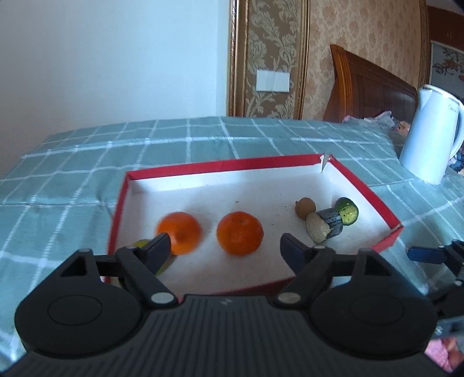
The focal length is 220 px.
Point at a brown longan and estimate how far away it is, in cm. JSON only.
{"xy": [304, 206], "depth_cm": 24.3}
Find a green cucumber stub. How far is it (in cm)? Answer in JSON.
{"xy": [346, 210], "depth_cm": 22.9}
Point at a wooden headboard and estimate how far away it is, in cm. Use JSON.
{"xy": [374, 86], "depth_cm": 107.0}
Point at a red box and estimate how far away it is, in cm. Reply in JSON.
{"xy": [220, 166], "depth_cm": 29.9}
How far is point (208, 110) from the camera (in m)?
0.86
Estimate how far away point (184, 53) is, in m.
0.70
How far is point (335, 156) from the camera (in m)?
0.42
